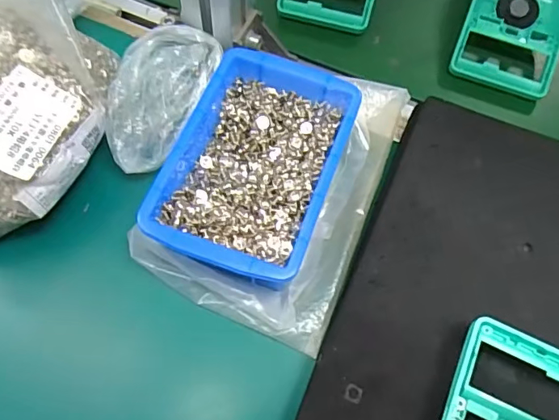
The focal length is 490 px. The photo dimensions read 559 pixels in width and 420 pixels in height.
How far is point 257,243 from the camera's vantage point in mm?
304

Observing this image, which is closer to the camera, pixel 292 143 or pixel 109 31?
pixel 292 143

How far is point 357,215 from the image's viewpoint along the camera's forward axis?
33.0 centimetres

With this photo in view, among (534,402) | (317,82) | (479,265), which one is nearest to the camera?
(534,402)

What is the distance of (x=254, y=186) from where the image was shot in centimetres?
32.3

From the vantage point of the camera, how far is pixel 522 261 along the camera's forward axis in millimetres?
304

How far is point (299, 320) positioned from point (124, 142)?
165mm

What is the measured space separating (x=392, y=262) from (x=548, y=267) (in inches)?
3.82

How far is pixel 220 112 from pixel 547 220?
0.227m

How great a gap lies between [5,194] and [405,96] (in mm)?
281

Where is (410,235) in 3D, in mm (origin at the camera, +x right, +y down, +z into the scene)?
(82, 16, 306)

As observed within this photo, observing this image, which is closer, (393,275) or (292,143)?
(393,275)

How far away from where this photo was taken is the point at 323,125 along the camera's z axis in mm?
332

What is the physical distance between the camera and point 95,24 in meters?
0.402

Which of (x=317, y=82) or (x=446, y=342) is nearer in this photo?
(x=446, y=342)

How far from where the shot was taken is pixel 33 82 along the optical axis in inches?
11.28

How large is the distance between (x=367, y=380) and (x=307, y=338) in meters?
0.047

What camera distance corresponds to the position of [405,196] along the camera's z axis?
0.319 m

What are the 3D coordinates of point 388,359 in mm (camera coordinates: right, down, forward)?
(61, 84, 274)

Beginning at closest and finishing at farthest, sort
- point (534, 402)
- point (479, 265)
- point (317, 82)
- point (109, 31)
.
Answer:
point (534, 402) < point (479, 265) < point (317, 82) < point (109, 31)

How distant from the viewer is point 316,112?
1.106 ft

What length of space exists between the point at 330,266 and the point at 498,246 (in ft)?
0.343

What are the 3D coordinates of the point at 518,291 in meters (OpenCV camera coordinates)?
(0.144, 0.049, 0.296)
